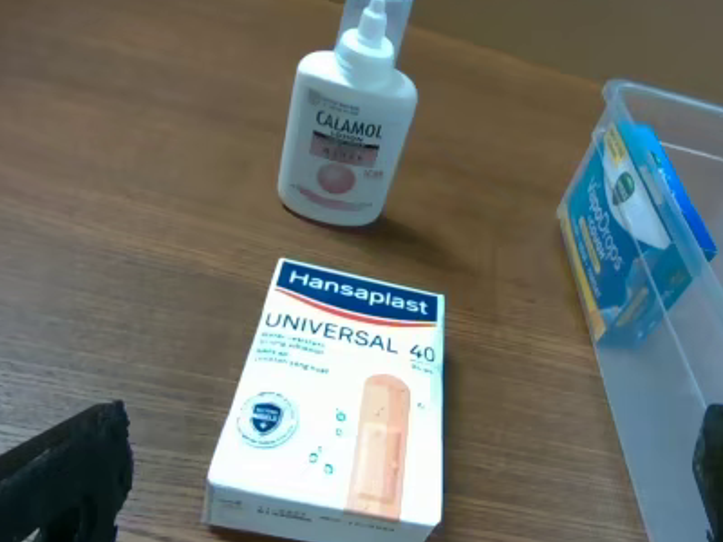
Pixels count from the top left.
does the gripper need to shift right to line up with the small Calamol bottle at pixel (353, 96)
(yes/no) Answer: no
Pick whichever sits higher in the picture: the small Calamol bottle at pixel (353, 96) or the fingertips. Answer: the small Calamol bottle at pixel (353, 96)
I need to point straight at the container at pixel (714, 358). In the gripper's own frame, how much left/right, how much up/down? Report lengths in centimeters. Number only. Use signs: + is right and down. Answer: [+12, +8]
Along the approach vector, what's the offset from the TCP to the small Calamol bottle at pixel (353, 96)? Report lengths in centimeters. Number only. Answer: 21
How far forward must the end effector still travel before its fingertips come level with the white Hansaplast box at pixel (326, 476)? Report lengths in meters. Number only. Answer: 0.07
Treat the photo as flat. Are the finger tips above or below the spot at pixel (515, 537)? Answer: above
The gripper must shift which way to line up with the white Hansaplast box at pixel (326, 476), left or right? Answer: left
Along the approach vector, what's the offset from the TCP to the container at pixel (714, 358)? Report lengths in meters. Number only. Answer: 0.12
